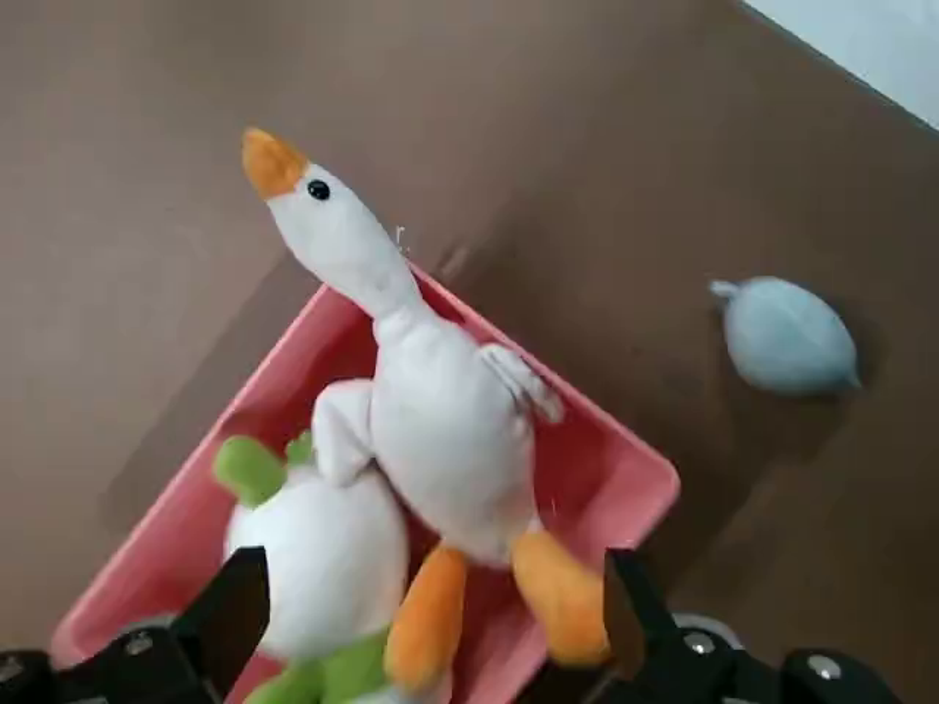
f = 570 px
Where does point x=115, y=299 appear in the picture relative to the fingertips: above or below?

Above.

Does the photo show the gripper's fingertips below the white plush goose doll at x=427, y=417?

Yes.

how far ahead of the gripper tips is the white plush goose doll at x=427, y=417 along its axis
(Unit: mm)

169 mm.

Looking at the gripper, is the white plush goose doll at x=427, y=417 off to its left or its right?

Left.

